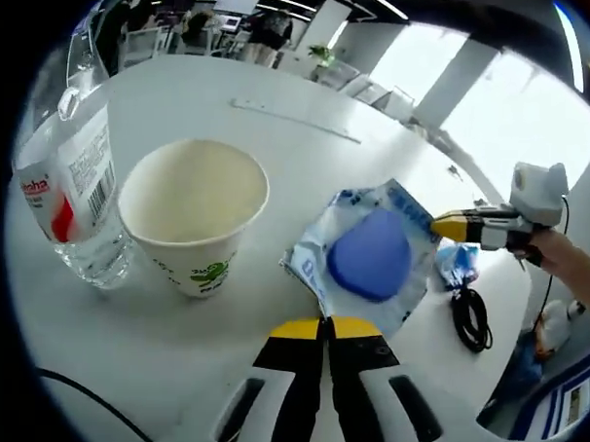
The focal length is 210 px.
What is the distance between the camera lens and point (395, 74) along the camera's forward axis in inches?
105.81

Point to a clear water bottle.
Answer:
(72, 175)

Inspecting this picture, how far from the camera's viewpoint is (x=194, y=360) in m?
0.095

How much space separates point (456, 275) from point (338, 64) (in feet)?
10.212

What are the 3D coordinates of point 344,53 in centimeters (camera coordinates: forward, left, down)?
(383.9, -106.7, -428.7)

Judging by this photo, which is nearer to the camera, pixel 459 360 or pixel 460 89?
pixel 459 360

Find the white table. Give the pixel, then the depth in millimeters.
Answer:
[280, 165], 254 millimeters

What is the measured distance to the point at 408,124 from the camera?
5.872 feet

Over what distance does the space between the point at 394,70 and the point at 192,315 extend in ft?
13.898

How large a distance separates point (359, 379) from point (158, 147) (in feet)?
0.905

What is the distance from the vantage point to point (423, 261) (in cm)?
19.7

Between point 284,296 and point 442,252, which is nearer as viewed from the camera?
point 284,296

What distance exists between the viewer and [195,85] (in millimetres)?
356

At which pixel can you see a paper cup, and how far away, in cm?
(194, 208), 12.1 cm

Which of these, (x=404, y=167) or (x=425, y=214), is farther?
(x=404, y=167)

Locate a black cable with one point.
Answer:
[471,320]

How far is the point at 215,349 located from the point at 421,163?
0.738 metres

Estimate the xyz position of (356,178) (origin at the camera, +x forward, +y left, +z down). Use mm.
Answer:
(310, -96, -67)

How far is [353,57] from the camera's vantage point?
3688 millimetres

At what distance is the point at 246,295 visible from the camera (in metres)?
0.138

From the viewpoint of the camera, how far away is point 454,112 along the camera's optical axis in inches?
69.12
